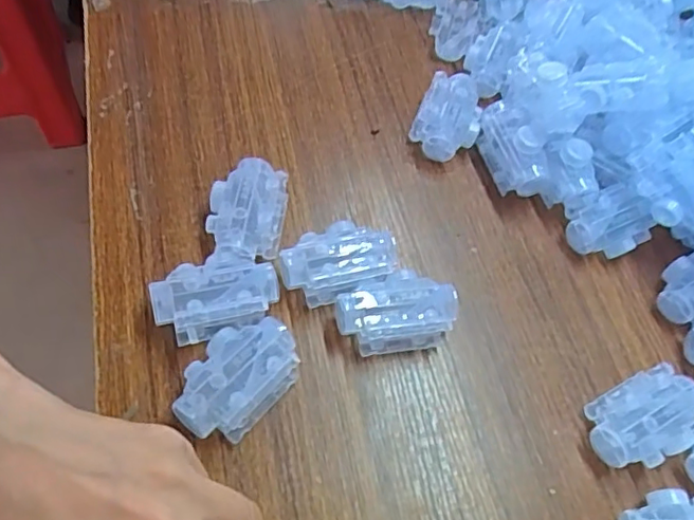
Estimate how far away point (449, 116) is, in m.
0.440
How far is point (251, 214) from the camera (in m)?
0.361
